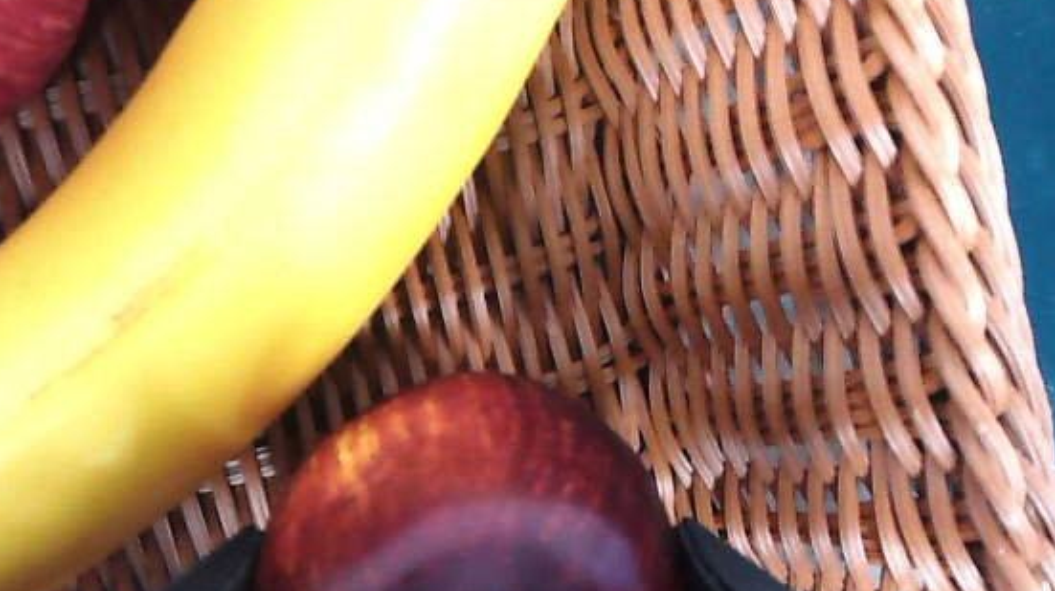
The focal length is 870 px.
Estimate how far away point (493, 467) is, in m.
0.101
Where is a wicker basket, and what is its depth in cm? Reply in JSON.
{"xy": [730, 228], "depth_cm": 13.4}
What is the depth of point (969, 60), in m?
0.108
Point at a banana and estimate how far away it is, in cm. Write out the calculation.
Location: (58, 394)
Edges: (92, 150), (328, 360)
Span in pixels = sqrt((328 - 92)^2 + (360 - 150)^2) = 316 px
Actual span: about 4.1 cm
Distance from the camera = focal length * actual span / span in pixels = 870 * 4.1 / 316 = 11.3 cm
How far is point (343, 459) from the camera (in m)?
0.105
